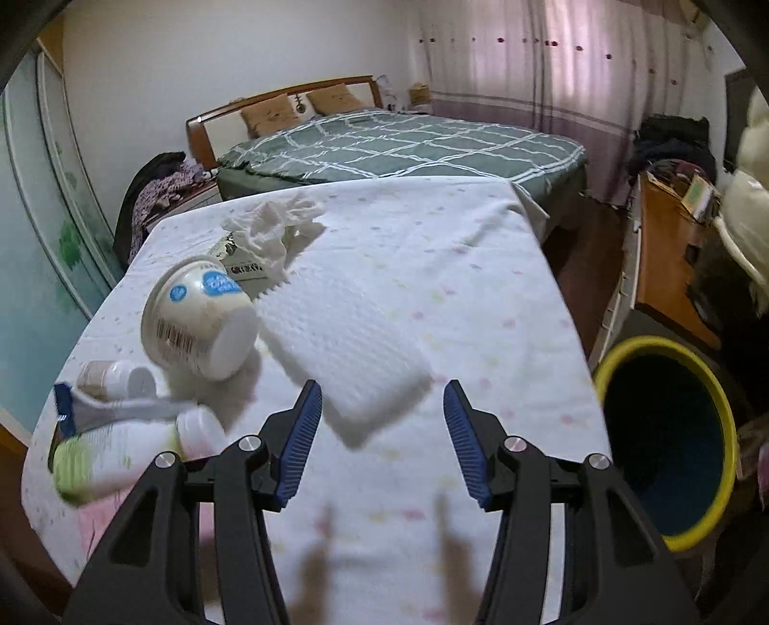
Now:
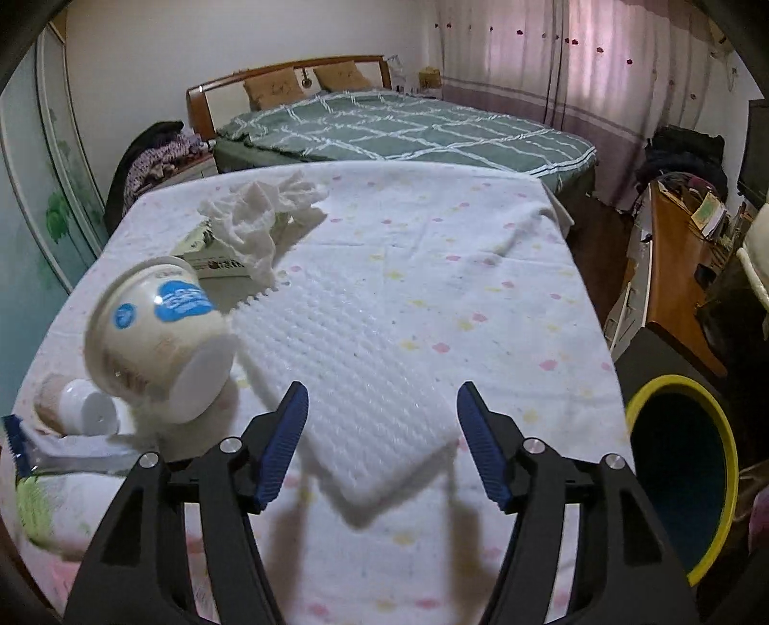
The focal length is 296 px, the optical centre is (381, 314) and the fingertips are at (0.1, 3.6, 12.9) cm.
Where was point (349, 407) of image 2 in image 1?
[347, 358]
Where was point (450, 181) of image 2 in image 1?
[429, 190]
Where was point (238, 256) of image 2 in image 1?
[257, 259]
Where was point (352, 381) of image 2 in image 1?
[349, 341]
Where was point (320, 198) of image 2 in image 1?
[320, 213]
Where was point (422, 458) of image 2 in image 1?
[406, 387]
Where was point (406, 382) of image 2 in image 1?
[391, 340]
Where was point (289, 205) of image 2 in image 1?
[295, 220]
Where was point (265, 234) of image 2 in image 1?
[278, 242]
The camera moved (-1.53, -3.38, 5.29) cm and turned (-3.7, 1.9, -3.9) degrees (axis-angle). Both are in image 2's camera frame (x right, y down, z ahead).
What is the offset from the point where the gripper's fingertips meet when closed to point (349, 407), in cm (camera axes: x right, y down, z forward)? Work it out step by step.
In image 1: (347, 358)
Lens distortion: small
Without the rotation = (347, 358) rotated by (3.7, -1.9, 3.9) degrees = (335, 336)
Shift in y = 336 - 407 = -71 px
Pixels from centre = 336 - 314 = 22 px
Depth = (focal length × move down - pixels from centre × move ahead) / shift = (296 × (-3.38) - 22 × 5.29) / (-71) = (-1000.48 - 116.38) / (-71) = -1116.86 / (-71) = 15.7 cm
Right of the camera = (x - centre x) × depth / focal length = (349 - 381) × 15.7 / 296 = -1.7 cm
Down from the camera = (y - centre y) × depth / focal length = (407 - 314) × 15.7 / 296 = 4.9 cm
Offset = (right, down, depth) - fingertips = (-1.7, 4.9, 15.7) - (0.1, 3.6, 12.9) = (-1.8, 1.3, 2.8) cm
Would the fingertips close on that exact spot? no
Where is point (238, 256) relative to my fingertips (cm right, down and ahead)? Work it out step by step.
In image 1: (257, 259)
Lens distortion: large, but it mostly cancels out here
Without the rotation = (257, 259) rotated by (3.7, -1.9, 3.9) degrees = (248, 229)
Shift in y = 229 - 256 = -27 px
Pixels from centre = 229 - 314 = -85 px
Depth = (focal length × move down - pixels from centre × move ahead) / shift = (296 × (-3.38) - (-85) × 5.29) / (-27) = (-1000.48 - (-449.65)) / (-27) = -550.83 / (-27) = 20.4 cm
Right of the camera ≈ -10.9 cm
Down from the camera ≈ -4.4 cm
Offset = (right, down, depth) - fingertips = (-10.9, -4.4, 20.4) - (0.1, 3.6, 12.9) = (-11.0, -8.0, 7.5) cm
Would the fingertips close on that exact spot? no
